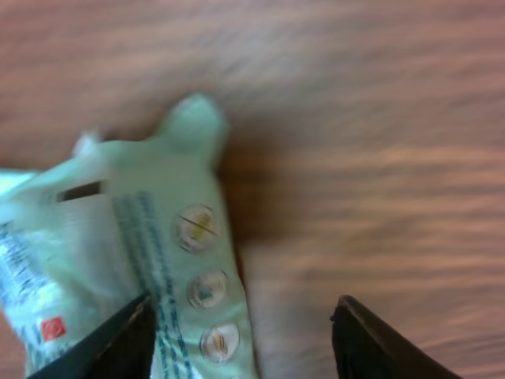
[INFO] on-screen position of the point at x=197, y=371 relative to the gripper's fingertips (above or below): below
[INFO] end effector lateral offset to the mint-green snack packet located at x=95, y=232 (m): 0.04 to the left
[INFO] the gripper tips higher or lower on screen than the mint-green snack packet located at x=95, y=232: lower
